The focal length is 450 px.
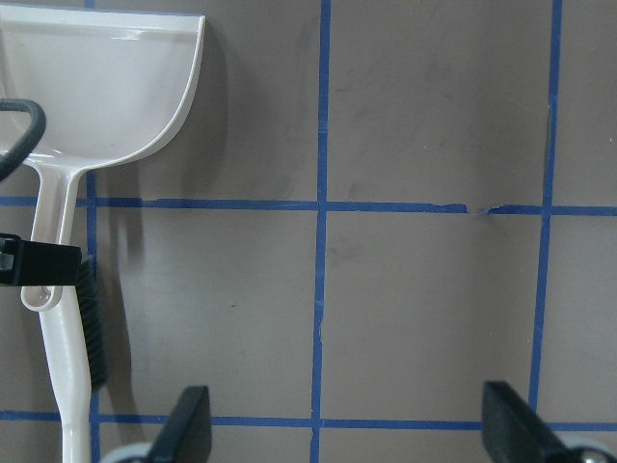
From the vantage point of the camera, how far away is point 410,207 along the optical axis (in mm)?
472

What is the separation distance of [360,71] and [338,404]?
14.06 inches

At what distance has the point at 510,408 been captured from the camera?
0.412ft

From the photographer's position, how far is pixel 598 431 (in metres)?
0.491

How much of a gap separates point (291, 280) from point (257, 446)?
19.1 cm

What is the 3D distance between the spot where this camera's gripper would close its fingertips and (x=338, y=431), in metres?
0.372

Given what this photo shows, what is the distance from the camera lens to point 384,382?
48.8 cm

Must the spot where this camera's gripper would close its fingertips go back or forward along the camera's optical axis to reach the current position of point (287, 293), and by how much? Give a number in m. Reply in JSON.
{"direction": "forward", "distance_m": 0.320}

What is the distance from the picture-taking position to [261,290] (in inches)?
18.89

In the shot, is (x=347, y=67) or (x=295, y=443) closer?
(x=347, y=67)

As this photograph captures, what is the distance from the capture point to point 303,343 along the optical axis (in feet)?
1.590

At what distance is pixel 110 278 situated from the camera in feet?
1.572

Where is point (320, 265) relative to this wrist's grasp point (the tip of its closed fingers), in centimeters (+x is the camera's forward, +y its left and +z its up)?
(31.8, 0.4, 2.0)

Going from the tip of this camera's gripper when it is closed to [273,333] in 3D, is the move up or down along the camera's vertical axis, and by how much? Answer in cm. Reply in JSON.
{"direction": "down", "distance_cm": 5.4}

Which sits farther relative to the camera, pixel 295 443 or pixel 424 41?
pixel 295 443

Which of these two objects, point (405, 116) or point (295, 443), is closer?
point (405, 116)

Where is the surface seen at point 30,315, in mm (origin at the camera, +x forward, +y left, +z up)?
(483, 309, -95)

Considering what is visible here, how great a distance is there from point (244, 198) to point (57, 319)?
0.214 m

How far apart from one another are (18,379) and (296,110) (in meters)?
0.424

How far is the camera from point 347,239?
0.475 metres

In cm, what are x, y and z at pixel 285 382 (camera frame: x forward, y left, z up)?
(48.8, 3.1, -16.9)

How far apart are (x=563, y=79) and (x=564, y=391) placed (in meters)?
0.335

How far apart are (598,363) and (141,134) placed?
1.805 ft

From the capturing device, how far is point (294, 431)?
0.493m

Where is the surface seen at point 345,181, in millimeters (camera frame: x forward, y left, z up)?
(470, -33, 49)
